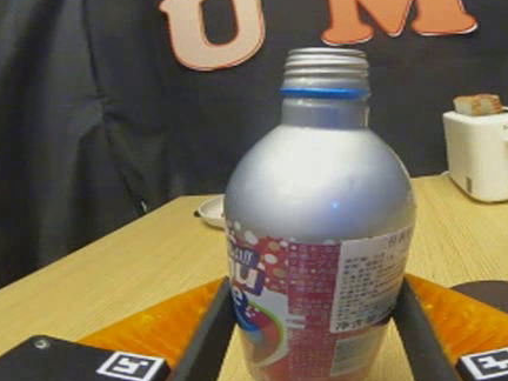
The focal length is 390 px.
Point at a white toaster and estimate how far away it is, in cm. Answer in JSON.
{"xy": [494, 142], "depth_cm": 54.7}
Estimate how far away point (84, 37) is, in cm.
101.7
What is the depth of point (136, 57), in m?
1.03
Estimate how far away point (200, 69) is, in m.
1.02
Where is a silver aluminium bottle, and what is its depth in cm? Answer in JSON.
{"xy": [321, 211], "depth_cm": 9.8}
